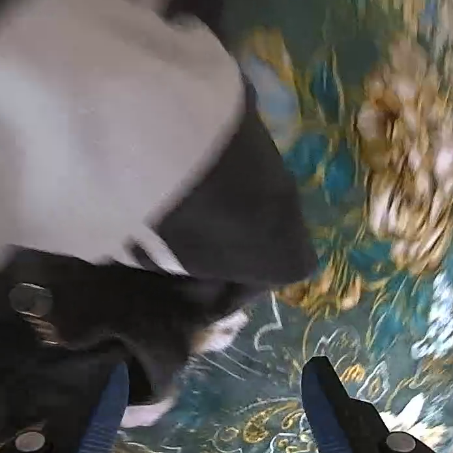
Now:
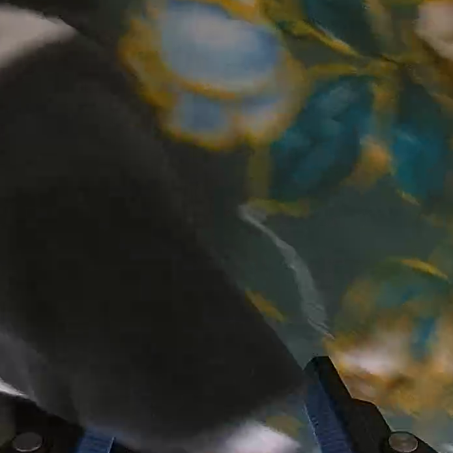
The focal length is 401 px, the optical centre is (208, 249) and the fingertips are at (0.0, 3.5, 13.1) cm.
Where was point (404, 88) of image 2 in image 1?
[340, 144]
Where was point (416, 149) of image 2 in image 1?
[335, 176]
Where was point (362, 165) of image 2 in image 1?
[313, 177]
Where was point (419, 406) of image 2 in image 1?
[309, 305]
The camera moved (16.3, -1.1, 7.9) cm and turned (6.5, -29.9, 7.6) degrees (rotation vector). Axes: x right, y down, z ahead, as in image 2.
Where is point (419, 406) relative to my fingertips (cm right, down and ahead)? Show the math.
Same point in image 1: (309, 305)
Lens distortion: too large to triangulate
Estimated depth ≈ 18.6 cm
Right of the camera ≈ 11.6 cm
Down from the camera ≈ 8.6 cm
From the fingertips = (right, down, depth) − fingertips = (11.6, 8.6, 18.6) − (0.0, 3.5, 13.1) = (11.6, 5.1, 5.5) cm
Is that point where the fingertips would close? no
